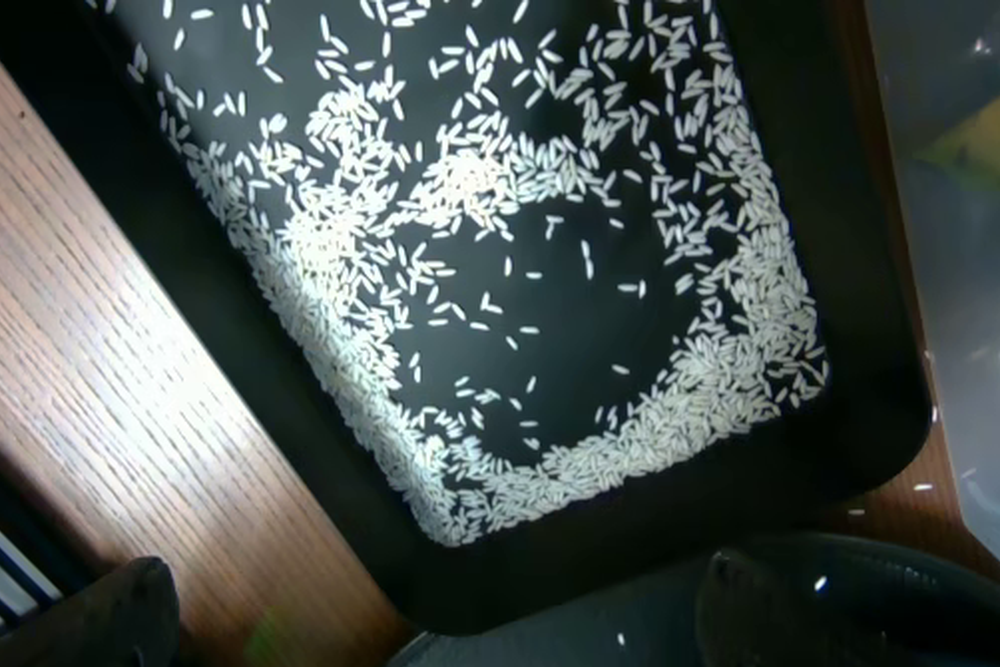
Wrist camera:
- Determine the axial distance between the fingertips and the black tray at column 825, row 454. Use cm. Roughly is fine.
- 12 cm in the pointing direction.
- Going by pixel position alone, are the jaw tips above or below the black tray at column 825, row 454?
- The jaw tips appear below the black tray at column 825, row 454 in the shot.
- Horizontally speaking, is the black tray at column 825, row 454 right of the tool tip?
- yes
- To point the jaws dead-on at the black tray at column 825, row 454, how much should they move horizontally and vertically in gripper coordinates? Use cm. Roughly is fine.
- Shift 13 cm to the right and 6 cm down.
